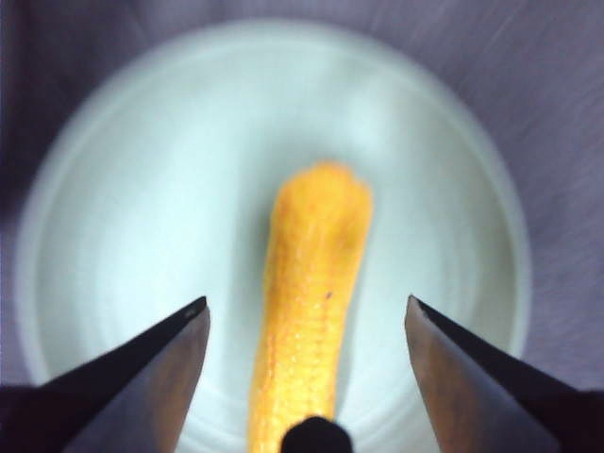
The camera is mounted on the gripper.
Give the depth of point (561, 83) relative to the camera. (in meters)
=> 0.213 m
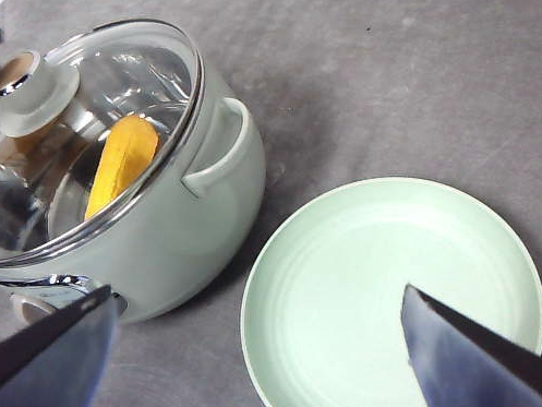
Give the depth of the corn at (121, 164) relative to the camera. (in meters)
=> 0.428 m
